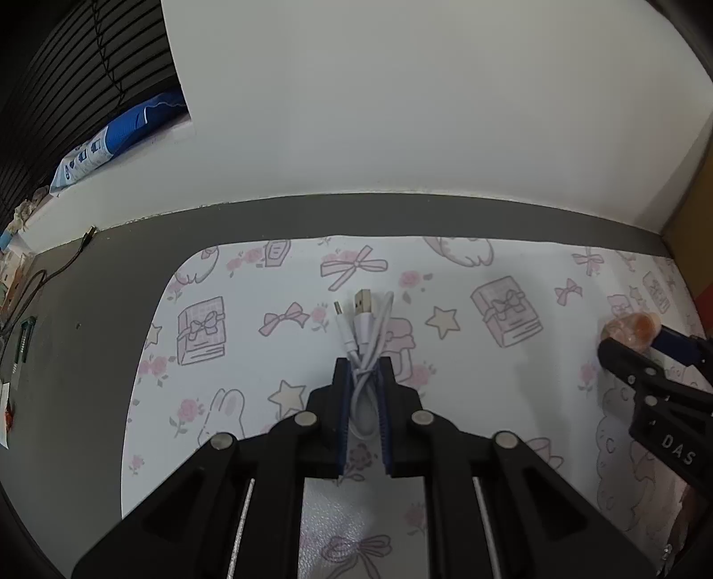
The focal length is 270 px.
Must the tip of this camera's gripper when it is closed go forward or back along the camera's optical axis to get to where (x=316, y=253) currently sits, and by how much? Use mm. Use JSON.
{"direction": "forward", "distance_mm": 40}

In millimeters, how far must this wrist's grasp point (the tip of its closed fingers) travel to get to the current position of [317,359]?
23

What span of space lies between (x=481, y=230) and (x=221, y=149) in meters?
0.204

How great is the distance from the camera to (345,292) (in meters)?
0.154

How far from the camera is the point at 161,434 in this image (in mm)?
107

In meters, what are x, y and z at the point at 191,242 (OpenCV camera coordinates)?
(-0.139, -0.042, 0.188)

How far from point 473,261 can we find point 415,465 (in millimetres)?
133

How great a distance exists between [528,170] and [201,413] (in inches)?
10.94

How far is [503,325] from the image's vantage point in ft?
0.453

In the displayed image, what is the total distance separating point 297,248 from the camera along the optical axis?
174 millimetres

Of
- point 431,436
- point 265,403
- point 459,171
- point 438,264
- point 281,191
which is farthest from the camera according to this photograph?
point 281,191

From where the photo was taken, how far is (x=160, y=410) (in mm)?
115

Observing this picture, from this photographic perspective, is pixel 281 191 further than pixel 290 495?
Yes

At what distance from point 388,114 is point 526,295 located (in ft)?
0.478

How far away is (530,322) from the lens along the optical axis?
13.8 cm

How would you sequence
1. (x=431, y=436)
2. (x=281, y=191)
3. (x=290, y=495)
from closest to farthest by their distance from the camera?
(x=290, y=495), (x=431, y=436), (x=281, y=191)

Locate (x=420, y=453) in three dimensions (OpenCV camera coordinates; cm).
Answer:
(1.6, 4.5, 6.7)

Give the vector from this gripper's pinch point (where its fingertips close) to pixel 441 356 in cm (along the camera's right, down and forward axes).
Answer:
(3.9, -0.3, 0.0)

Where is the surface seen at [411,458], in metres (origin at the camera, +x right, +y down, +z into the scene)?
(0.013, 0.046, 0.066)

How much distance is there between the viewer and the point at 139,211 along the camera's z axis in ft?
0.681

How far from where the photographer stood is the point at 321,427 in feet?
0.250

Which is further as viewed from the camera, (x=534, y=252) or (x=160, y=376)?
(x=534, y=252)

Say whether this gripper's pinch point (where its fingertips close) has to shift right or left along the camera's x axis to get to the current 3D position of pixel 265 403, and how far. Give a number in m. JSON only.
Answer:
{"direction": "left", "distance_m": 0.048}

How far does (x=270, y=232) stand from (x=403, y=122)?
4.75 inches

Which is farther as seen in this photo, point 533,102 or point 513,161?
point 513,161

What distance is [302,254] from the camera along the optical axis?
0.171 meters

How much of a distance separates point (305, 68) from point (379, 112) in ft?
0.187
